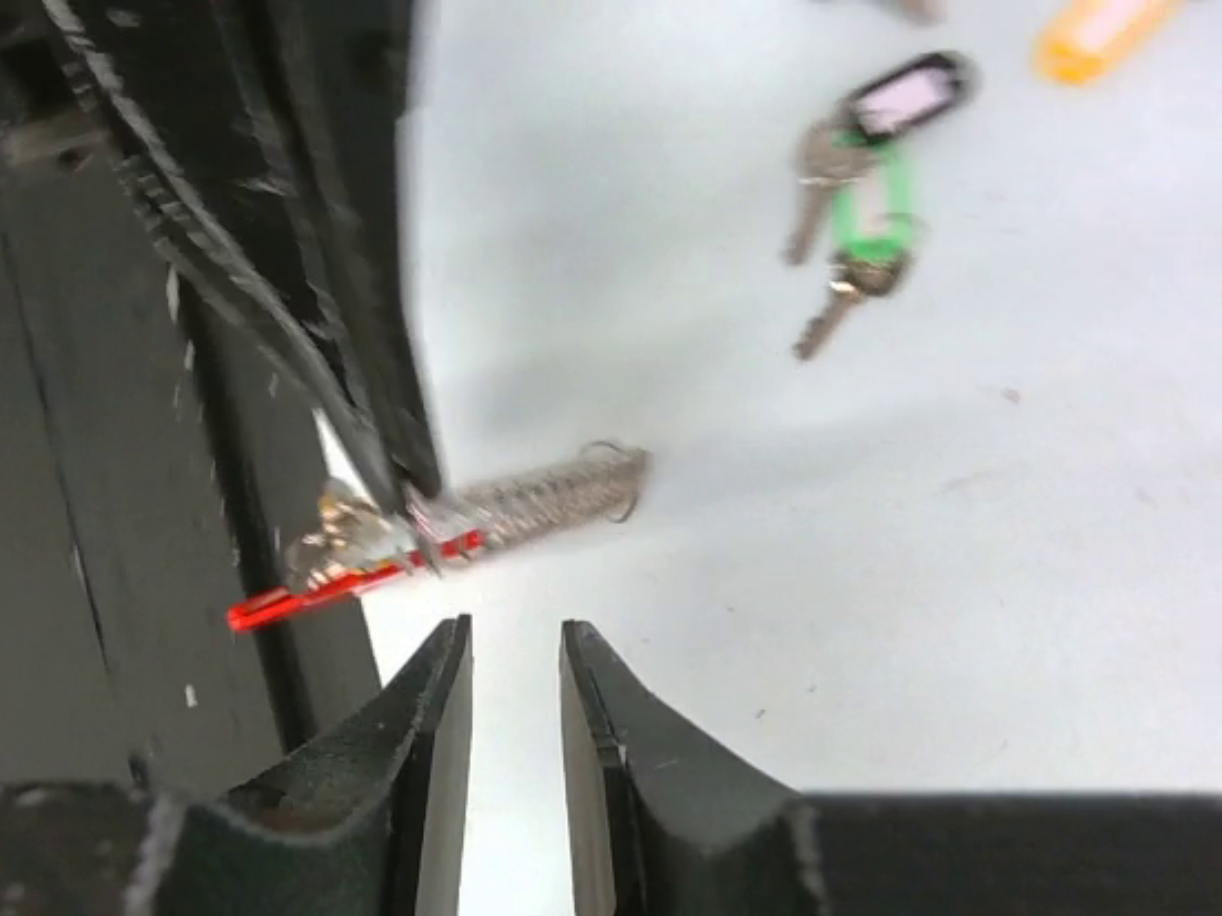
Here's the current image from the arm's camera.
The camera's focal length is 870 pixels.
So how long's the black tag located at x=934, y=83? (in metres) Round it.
0.05 m.
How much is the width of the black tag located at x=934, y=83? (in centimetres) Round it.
2 cm.
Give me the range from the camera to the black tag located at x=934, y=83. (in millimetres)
302 mm.
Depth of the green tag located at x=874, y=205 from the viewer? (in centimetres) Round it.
31 cm.
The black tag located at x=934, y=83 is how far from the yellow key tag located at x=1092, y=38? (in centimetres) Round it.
6 cm.
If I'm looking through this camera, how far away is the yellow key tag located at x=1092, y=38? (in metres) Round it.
0.30 m.
